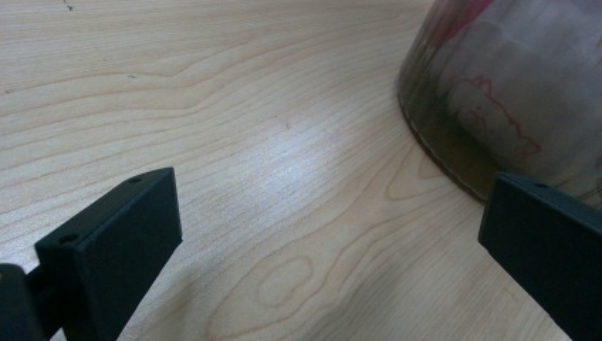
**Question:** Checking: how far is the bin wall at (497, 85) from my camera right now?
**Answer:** About 13.5 cm

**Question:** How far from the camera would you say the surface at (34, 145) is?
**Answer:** About 12.1 cm

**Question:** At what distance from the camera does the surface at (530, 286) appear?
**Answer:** About 7.4 cm

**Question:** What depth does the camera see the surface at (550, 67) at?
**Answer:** About 12.0 cm

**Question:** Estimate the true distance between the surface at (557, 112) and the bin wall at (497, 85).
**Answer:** About 2.5 cm

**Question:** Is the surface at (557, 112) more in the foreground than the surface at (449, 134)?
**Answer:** Yes

